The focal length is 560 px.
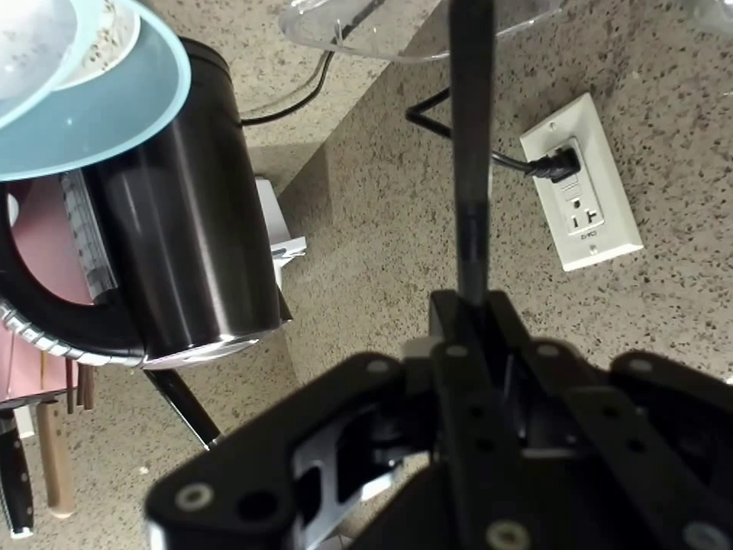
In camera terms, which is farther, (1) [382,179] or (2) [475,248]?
(1) [382,179]

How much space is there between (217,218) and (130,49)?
0.462 feet

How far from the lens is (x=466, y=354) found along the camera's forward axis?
0.13 metres

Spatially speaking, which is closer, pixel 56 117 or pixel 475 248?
pixel 475 248

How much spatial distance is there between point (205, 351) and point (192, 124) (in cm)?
18.0

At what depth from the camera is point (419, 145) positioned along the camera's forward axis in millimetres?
566

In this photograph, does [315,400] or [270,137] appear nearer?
[315,400]

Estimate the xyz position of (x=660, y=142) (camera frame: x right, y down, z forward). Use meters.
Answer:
(0.183, -0.083, 0.347)

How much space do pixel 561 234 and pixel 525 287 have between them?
65mm

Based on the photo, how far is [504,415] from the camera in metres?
0.10

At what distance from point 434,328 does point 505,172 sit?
33.9cm

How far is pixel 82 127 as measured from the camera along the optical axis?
381 mm

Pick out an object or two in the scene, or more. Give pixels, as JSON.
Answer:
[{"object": "slim utensil", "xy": [473, 153]}]

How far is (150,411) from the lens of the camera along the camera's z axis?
907 mm

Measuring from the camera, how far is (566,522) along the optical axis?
0.265 ft

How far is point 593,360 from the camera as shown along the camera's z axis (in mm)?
419

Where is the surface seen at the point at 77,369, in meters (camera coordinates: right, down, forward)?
(-0.269, 0.088, 0.524)

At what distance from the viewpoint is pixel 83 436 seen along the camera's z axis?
85.9 cm
